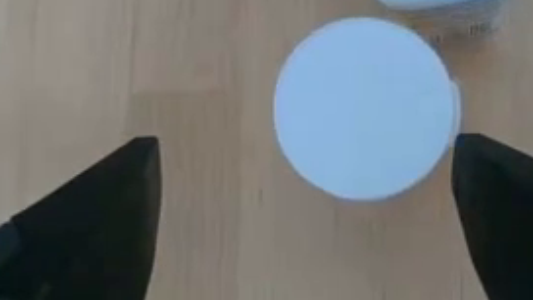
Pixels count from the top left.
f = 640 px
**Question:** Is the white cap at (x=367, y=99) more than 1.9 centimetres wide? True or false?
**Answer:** True.

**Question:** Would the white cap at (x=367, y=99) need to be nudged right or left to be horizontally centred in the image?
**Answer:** Left.

